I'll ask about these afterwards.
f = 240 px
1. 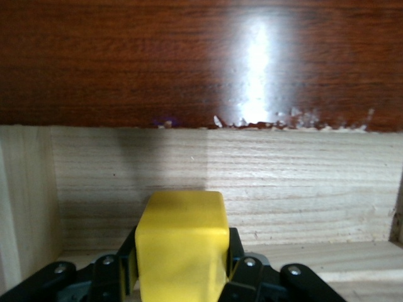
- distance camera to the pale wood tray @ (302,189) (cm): 21
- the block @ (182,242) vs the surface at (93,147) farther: surface at (93,147)
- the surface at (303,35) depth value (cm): 10
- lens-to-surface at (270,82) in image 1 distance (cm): 10
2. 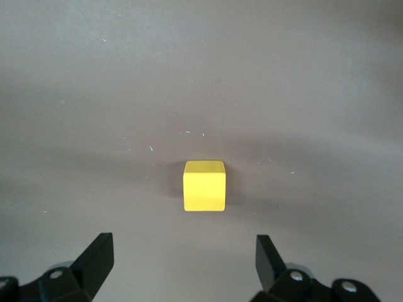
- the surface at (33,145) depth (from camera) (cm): 33
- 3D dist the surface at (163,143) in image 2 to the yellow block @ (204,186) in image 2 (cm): 8
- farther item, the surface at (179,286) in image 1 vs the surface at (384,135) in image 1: surface at (384,135) in image 1
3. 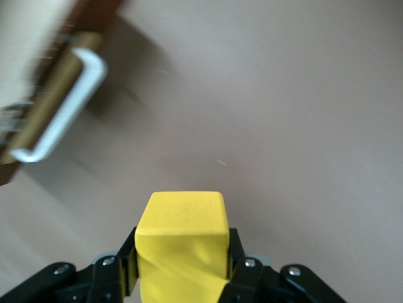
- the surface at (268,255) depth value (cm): 45
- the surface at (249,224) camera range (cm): 45
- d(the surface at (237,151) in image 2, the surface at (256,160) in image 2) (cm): 3
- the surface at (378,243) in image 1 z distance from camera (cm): 22
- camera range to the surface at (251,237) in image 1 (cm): 21
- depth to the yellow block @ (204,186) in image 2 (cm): 29
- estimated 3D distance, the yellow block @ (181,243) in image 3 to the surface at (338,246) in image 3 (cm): 42
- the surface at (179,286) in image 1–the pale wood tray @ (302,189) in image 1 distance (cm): 13
